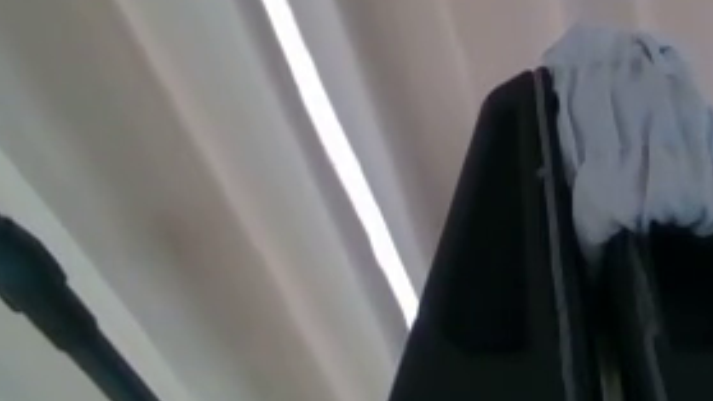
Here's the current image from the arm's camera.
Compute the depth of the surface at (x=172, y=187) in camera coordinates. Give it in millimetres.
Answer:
744mm
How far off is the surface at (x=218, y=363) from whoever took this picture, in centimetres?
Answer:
87.7cm
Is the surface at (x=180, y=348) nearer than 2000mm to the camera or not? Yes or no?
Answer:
yes
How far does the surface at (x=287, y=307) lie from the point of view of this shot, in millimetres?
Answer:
911mm
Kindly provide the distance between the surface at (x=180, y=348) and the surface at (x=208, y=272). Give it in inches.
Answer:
3.1in
